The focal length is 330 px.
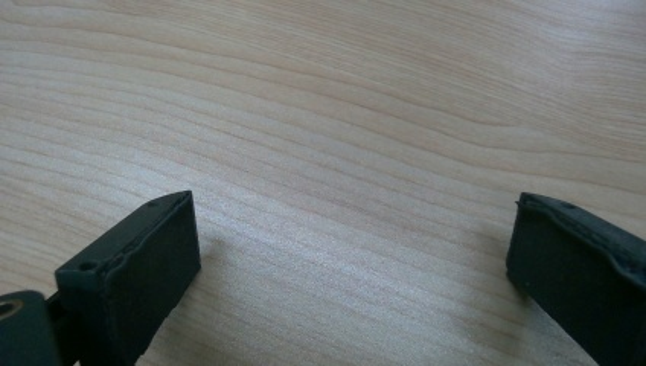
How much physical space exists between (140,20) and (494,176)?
0.161 metres

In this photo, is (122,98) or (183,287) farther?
(122,98)

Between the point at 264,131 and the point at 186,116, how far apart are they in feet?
0.102

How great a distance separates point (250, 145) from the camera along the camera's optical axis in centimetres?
12.0

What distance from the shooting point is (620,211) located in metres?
0.109

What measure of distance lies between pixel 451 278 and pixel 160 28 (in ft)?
0.507

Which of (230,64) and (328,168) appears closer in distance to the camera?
(328,168)

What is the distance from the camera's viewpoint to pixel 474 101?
12.8cm

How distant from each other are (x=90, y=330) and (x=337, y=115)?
97 millimetres

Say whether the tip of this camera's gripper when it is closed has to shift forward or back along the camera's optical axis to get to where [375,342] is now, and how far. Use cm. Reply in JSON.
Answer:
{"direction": "back", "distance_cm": 2.0}

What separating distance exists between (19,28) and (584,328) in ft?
0.739

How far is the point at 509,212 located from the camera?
109 millimetres

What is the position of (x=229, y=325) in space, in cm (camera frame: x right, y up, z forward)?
(-2.7, -4.1, 9.5)

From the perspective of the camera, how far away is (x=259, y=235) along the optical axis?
10.6cm

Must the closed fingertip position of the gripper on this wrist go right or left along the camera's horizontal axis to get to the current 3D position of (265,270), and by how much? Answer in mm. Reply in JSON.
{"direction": "left", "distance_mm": 26}

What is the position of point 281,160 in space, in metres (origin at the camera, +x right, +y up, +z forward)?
(-0.015, 0.008, 0.117)

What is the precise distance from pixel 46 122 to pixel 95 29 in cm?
5.0

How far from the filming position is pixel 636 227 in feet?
0.349

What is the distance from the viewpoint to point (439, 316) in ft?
0.313

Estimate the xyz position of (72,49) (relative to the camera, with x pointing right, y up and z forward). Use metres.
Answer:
(-0.107, 0.057, 0.141)

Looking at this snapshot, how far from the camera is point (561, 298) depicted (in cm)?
7.1

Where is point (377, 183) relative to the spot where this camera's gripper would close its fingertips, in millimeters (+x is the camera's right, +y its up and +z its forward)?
(10, 6, 1)

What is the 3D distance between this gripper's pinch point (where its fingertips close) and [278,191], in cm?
2.4

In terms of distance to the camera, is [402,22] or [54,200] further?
[402,22]

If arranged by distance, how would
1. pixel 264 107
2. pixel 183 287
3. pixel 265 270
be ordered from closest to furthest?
pixel 183 287 → pixel 265 270 → pixel 264 107

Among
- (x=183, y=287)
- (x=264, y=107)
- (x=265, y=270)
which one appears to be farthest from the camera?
(x=264, y=107)

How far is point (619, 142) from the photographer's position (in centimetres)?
12.0
